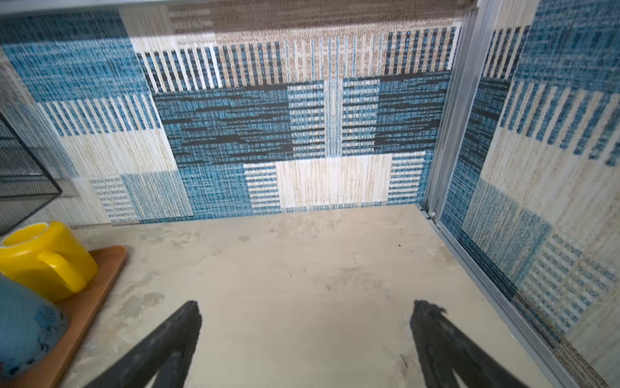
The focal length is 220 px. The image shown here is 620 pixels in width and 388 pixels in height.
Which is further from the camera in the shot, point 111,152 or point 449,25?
point 111,152

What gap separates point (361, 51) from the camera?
382mm

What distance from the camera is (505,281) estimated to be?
0.349 m

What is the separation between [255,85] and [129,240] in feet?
1.277

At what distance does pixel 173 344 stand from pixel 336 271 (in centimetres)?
30.3

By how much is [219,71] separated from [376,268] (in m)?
0.418

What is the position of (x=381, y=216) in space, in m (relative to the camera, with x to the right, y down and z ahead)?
(0.158, 0.050, 0.462)

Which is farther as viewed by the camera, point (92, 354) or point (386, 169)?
point (386, 169)

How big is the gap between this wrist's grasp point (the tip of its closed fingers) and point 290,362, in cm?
21.0

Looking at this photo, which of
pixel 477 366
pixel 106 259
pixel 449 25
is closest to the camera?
pixel 477 366

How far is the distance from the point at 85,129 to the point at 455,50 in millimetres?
708

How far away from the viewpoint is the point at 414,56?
386mm

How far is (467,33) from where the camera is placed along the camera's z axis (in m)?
0.362

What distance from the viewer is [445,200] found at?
1.590 feet

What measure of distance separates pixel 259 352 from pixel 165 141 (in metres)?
0.405

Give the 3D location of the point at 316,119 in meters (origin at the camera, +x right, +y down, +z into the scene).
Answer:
(0.020, -0.133, 0.435)

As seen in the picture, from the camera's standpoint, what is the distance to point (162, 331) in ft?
0.243

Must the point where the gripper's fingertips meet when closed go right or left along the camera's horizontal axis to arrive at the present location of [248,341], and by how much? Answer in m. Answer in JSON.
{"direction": "left", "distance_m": 0.072}

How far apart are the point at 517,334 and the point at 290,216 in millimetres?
382

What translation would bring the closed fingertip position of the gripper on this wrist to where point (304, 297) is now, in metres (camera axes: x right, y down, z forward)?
(-0.001, 0.095, 0.226)

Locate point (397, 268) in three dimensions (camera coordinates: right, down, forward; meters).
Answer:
(0.146, 0.116, 0.352)

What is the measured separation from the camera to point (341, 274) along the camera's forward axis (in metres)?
0.349

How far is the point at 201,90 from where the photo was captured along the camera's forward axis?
405 millimetres

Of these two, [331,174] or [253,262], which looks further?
[331,174]

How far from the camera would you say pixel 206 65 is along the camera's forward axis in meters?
0.386

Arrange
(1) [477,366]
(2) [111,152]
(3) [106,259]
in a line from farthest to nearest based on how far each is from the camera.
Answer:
1. (2) [111,152]
2. (3) [106,259]
3. (1) [477,366]

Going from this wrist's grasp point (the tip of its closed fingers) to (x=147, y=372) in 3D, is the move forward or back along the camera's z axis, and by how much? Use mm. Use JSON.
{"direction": "back", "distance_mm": 30}
